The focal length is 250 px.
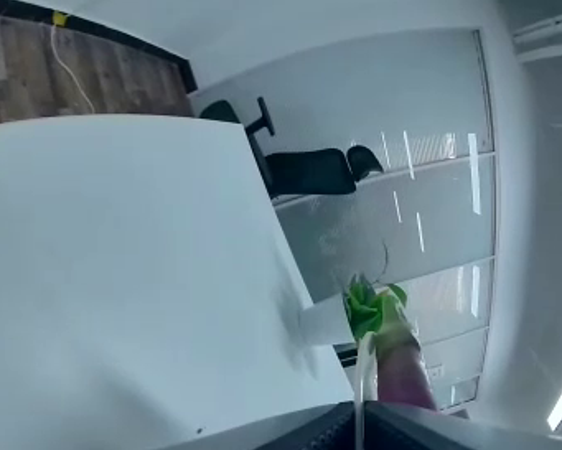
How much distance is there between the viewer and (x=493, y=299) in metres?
2.100

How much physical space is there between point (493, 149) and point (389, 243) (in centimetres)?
130.0

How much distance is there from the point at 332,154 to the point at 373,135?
590 mm

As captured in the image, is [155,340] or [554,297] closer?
[155,340]

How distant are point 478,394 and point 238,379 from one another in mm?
4790

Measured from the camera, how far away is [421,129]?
180.3 centimetres

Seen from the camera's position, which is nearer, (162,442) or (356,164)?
(162,442)

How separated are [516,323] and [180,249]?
3836mm

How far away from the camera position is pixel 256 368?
0.877 ft

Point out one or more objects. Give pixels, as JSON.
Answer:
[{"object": "plate", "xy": [360, 421]}, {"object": "eggplant", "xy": [399, 378]}]

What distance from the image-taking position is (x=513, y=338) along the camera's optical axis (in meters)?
2.193

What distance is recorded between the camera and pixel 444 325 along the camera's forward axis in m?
2.314

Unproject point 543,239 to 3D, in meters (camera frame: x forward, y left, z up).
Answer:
(1.772, -2.774, 0.002)

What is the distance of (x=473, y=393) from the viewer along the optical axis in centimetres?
262.2

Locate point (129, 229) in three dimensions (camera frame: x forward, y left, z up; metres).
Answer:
(0.185, 0.113, 0.000)

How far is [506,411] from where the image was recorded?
7.459ft

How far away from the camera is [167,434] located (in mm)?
130

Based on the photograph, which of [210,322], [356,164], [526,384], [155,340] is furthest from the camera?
[526,384]
